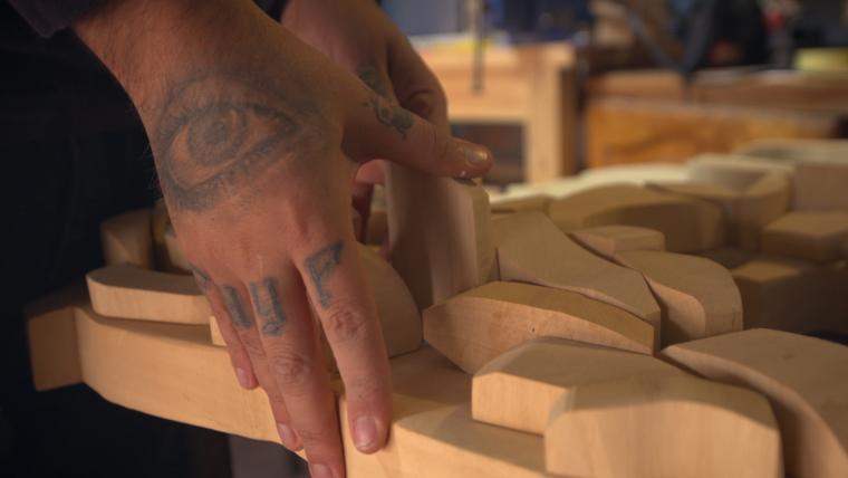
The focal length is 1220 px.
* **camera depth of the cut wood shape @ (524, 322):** 54cm
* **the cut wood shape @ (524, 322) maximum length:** 10cm
